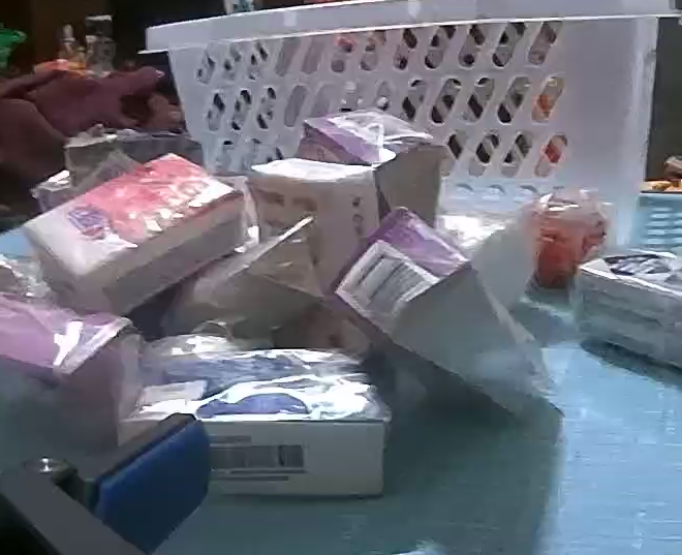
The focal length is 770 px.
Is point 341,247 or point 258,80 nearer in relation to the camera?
point 341,247

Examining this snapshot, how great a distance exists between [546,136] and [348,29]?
104 mm

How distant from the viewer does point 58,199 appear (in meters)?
0.360

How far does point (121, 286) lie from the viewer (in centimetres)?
26.2

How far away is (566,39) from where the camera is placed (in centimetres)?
31.3

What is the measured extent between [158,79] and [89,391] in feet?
4.057

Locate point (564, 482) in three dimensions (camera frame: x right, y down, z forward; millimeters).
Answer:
(59, 56, 196)

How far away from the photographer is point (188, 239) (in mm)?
279

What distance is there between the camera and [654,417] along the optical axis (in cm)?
21.8

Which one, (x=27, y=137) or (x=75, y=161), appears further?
(x=27, y=137)

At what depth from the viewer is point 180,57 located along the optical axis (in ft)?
1.341

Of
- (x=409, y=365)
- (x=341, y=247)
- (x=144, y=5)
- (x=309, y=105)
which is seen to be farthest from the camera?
(x=144, y=5)

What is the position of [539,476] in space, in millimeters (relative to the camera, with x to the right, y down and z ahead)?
(53, 55, 200)

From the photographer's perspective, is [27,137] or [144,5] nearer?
[27,137]

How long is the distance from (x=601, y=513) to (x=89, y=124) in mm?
1116

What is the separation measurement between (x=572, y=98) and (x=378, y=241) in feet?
0.531

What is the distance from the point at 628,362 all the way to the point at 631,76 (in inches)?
5.55

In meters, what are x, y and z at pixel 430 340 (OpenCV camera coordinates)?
(0.023, 0.017, 0.202)

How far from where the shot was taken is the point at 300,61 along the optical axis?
0.373 meters

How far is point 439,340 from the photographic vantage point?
202 millimetres

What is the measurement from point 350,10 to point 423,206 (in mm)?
118

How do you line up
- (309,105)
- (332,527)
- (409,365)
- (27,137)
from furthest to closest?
(27,137)
(309,105)
(409,365)
(332,527)

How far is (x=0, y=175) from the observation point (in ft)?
3.731
